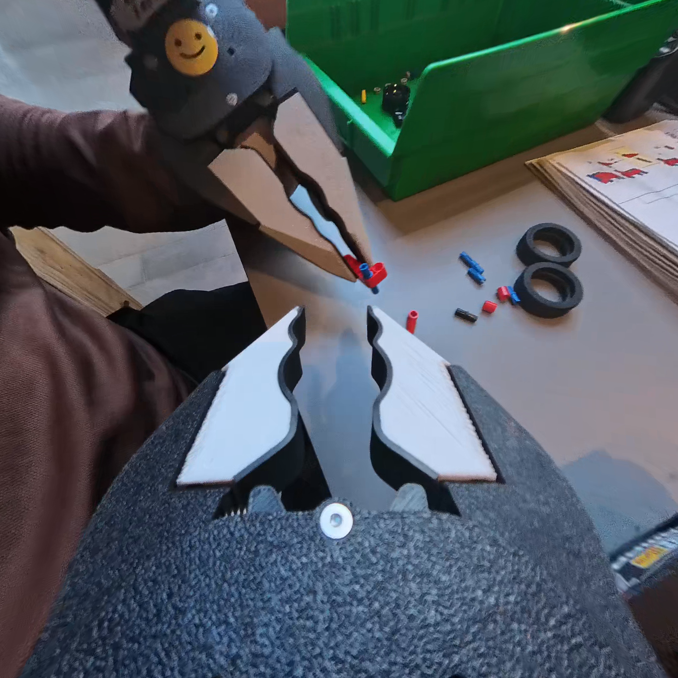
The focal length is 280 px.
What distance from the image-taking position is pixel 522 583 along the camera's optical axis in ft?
0.146

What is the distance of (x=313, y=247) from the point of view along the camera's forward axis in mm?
164

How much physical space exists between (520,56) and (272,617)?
0.999 ft

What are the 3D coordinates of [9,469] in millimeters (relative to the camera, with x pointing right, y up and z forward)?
(-148, -59, 128)

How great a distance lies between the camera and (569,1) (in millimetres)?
293

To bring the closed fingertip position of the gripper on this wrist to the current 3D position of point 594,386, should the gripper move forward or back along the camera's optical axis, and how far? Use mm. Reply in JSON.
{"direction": "forward", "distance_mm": 35}

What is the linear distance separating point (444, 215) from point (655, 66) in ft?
0.829

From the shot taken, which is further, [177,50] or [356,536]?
[177,50]

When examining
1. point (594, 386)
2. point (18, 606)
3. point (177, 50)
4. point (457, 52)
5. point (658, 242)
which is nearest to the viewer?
point (18, 606)

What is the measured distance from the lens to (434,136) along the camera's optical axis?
219 millimetres

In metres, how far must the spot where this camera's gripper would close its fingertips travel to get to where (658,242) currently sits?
0.259

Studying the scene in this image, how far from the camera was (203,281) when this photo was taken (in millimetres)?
1070

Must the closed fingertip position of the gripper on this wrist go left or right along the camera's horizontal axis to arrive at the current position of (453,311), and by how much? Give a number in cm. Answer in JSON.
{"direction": "right", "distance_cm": 8.7}

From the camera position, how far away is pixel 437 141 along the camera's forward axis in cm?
22.5

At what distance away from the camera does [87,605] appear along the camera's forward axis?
4.5cm

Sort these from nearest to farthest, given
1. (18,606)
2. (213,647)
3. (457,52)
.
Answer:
(213,647), (18,606), (457,52)

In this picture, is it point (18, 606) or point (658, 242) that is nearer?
point (18, 606)

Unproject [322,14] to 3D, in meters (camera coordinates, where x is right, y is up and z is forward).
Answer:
(-0.016, 0.318, 0.279)

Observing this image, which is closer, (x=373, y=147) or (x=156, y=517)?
(x=156, y=517)

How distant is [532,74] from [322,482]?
1.093 ft

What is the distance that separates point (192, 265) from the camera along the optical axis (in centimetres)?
110.5

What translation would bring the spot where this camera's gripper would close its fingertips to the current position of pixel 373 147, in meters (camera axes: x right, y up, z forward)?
(0.029, 0.141, 0.077)

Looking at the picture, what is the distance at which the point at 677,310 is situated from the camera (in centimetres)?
21.1

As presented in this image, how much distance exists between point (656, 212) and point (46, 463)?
0.435m

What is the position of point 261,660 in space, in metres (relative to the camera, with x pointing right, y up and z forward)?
(-0.010, -0.042, 0.037)

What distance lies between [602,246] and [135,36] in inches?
13.58

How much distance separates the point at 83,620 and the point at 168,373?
22.5cm
